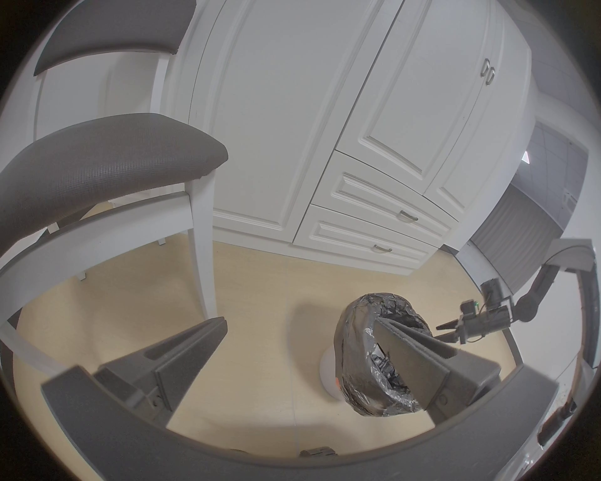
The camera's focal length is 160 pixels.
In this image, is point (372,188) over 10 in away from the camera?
yes
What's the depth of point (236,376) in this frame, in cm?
30.7 cm
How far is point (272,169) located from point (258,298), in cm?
39.7 cm
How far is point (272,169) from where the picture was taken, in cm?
43.1 cm
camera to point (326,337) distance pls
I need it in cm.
46.8 cm
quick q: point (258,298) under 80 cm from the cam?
yes
